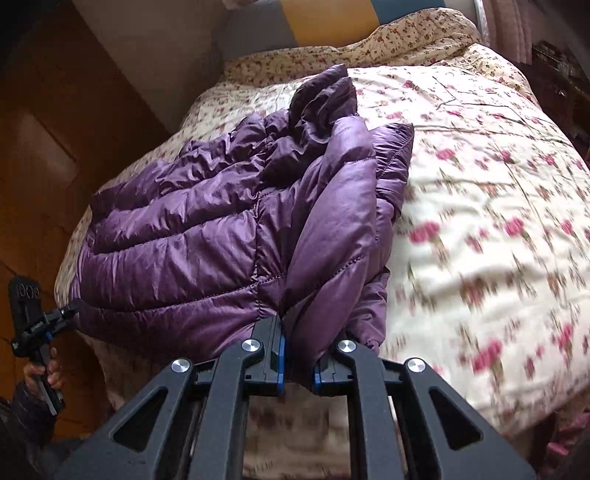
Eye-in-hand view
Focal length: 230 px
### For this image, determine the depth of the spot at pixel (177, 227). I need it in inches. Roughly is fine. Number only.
6

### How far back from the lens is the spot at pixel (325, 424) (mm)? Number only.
136

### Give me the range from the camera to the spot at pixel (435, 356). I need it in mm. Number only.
128

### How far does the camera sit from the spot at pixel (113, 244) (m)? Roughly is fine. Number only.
0.16

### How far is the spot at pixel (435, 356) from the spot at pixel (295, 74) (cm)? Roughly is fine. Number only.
110

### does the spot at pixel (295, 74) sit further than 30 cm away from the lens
Yes

